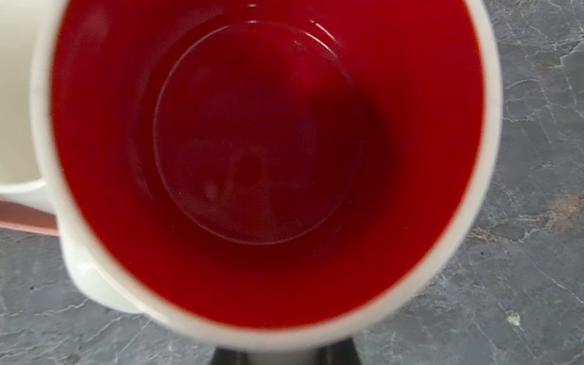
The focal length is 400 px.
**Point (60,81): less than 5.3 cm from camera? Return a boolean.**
False

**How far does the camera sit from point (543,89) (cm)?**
Roughly 22.0 cm.

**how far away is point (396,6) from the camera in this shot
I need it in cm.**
Roughly 9.1 cm.

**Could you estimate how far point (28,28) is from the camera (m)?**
Roughly 0.155 m.

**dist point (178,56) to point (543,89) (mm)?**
Roughly 199 mm.

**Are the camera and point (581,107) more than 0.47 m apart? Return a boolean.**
False

